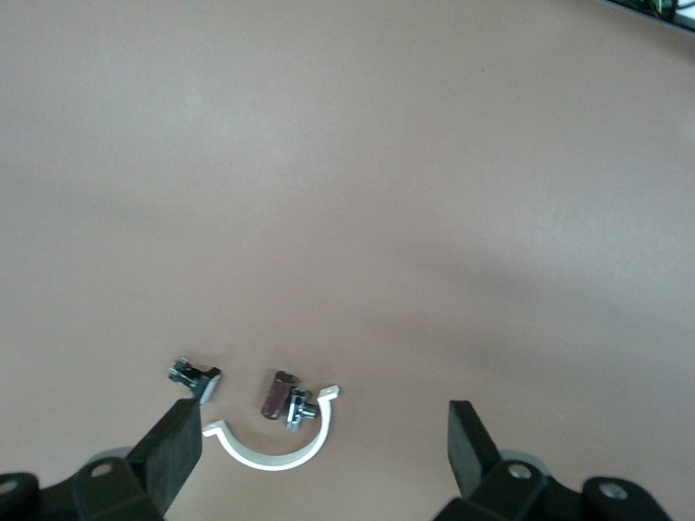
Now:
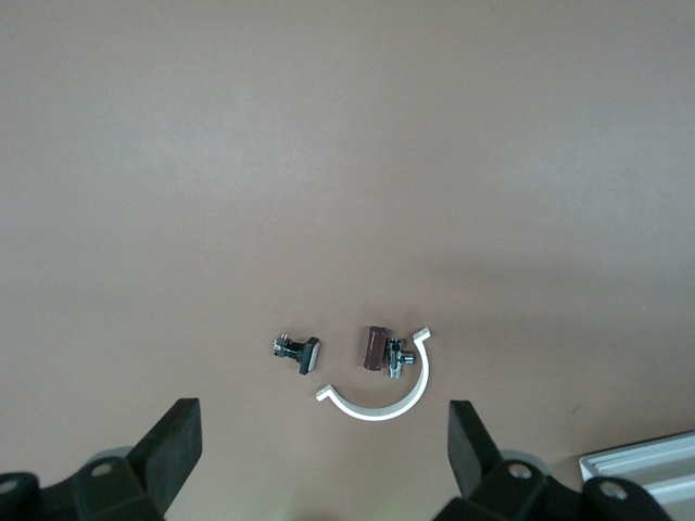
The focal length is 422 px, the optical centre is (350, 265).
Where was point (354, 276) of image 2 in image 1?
[272, 314]
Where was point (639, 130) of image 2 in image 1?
[602, 236]
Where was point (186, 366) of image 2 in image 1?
[70, 366]
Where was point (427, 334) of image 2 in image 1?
[334, 394]
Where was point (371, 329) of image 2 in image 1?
[278, 374]
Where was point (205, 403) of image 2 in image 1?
[84, 409]
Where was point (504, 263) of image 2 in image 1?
[432, 338]
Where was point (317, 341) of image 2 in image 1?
[218, 373]
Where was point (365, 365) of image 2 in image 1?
[263, 409]
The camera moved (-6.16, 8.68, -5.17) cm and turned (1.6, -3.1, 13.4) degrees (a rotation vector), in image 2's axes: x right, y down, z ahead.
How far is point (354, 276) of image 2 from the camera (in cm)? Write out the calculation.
Match in image 1: (272, 314)
Lens distortion: small
Corrected for the turn = (272, 314) rotated by (-1.6, 3.1, -13.4) degrees = (310, 340)
Shift in y = 340 − 276 = 64 px
Pixels from centre = 340 − 265 = 75 px
Depth = (focal length × move down − pixels from centre × move ahead) ÷ shift = (422 × 8.68 − 75 × (-5.17)) ÷ 64 = (3662.96 − (-387.75)) ÷ 64 = 4050.71 ÷ 64 = 63.3 cm
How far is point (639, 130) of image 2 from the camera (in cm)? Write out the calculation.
Match in image 1: (602, 236)
Lens distortion: small
Corrected for the turn = (602, 236) rotated by (-1.6, 3.1, -13.4) degrees = (620, 185)
Shift in y = 185 − 130 = 55 px
Pixels from centre = 185 − 265 = -80 px
Depth = (focal length × move down − pixels from centre × move ahead) ÷ shift = (422 × 8.68 − (-80) × (-5.17)) ÷ 55 = (3662.96 − 413.6) ÷ 55 = 3249.36 ÷ 55 = 59.1 cm
